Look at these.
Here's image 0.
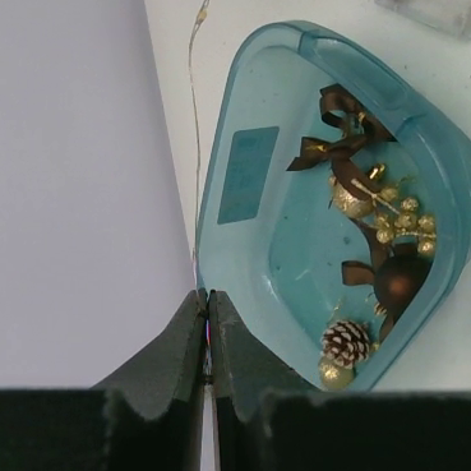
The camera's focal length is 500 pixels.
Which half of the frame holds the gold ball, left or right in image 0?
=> right
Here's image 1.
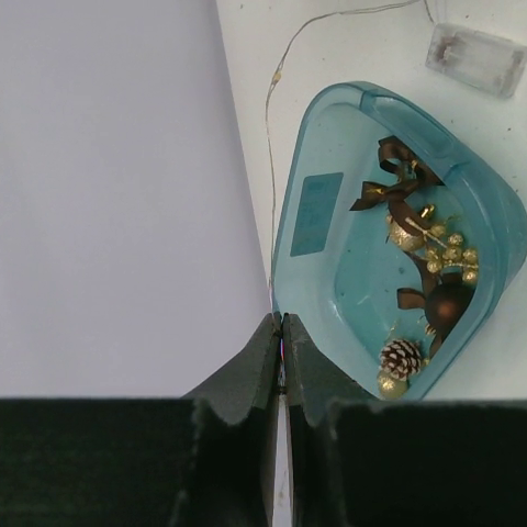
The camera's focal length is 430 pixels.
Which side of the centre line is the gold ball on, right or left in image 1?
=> right
